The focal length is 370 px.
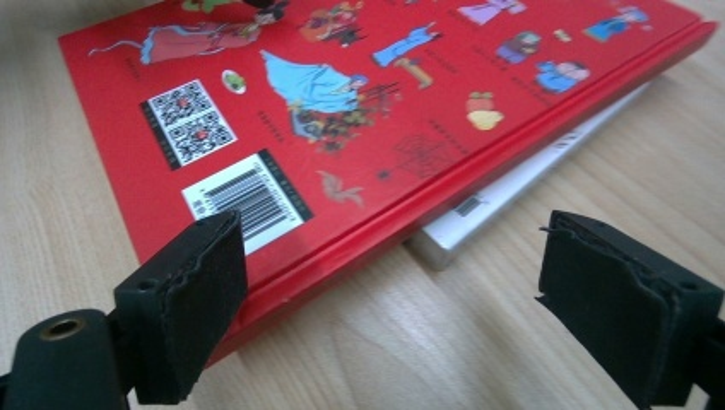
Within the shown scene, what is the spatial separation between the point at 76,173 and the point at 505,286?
186 millimetres

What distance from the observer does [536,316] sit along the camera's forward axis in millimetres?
129

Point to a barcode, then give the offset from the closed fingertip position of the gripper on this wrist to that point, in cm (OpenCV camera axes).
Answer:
(248,197), offset (-4.2, -0.9, -0.1)

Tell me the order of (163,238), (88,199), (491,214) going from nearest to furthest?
(163,238) → (491,214) → (88,199)

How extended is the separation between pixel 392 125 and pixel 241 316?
0.08m

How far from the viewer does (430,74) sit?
153 millimetres

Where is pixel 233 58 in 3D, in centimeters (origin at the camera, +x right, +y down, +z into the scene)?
(-5.6, -6.4, 16.1)

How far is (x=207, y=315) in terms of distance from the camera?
7.2cm

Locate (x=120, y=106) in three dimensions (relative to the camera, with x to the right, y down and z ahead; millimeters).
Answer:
(-98, -40, 150)

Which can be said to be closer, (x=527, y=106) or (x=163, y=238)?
(x=163, y=238)

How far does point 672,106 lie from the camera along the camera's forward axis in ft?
0.59

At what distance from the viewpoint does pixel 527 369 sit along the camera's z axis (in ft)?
0.40

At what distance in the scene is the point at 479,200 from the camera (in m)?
0.14

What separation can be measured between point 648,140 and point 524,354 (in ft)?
0.40

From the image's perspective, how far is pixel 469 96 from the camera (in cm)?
14.6

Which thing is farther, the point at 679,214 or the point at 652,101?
the point at 652,101

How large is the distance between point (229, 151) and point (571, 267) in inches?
4.15

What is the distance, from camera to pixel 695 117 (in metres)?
0.18
